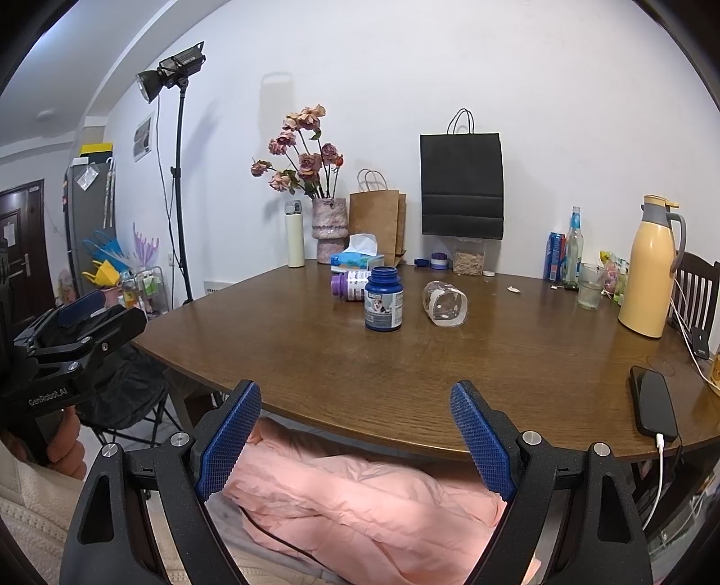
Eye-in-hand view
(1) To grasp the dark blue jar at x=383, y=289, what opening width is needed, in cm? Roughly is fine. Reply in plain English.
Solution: The dark blue jar at x=383, y=289 measures 6 cm across.
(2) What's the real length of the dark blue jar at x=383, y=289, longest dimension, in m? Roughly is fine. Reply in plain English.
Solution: A ruler laid along the dark blue jar at x=383, y=289 would read about 0.10 m.
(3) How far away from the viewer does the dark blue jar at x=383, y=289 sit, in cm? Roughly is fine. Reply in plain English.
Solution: From the lens, the dark blue jar at x=383, y=289 is about 43 cm away.
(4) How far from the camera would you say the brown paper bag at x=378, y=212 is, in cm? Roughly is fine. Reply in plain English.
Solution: In camera coordinates, the brown paper bag at x=378, y=212 has a depth of 89 cm.
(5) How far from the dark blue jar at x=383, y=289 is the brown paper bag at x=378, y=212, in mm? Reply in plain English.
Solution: The distance separating the brown paper bag at x=378, y=212 and the dark blue jar at x=383, y=289 is roughly 543 mm.
